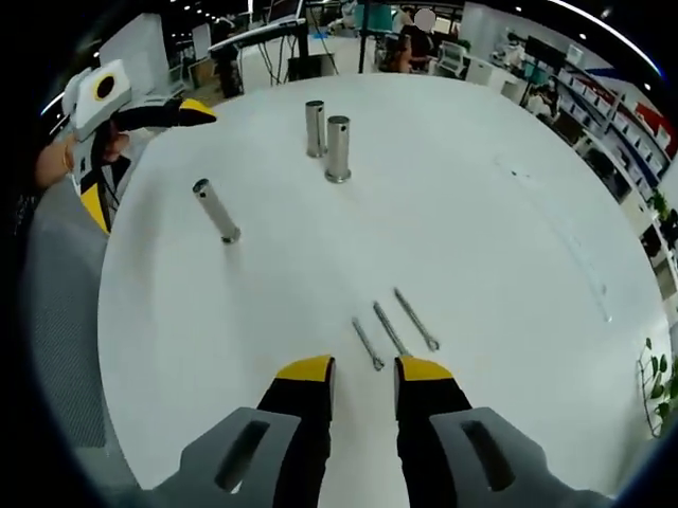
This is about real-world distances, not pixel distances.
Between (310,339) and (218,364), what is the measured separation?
0.071m

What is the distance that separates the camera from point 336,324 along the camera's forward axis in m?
0.145

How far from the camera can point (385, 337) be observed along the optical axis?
0.464ft

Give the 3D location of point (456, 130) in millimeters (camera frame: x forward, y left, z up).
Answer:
(297, -168, 210)

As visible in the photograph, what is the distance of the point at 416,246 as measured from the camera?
0.178 meters

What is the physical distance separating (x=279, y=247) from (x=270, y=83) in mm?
2081

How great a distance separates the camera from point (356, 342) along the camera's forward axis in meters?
0.139

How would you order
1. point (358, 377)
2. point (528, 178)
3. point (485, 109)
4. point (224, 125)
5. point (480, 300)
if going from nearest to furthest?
point (358, 377), point (480, 300), point (528, 178), point (224, 125), point (485, 109)

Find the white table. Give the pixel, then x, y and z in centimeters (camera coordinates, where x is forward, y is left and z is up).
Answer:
(476, 159), at (25.5, -17.0, 13.8)

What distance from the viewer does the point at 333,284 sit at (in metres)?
0.159

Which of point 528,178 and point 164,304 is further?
point 528,178

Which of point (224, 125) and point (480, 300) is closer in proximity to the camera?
point (480, 300)

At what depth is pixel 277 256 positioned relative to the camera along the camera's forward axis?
16.8cm

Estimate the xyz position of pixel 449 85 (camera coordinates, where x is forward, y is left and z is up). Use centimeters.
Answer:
(47.8, -29.0, 52.3)

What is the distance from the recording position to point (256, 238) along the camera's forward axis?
0.176 meters

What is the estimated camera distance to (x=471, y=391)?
12.1 centimetres

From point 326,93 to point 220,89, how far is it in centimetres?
390.6

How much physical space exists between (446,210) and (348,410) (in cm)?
18.8
